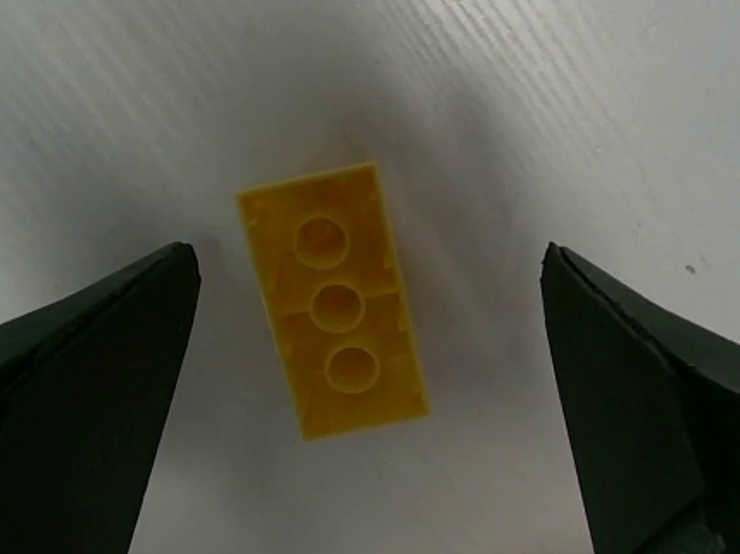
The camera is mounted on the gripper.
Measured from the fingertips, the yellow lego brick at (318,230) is 0.5 inches away.
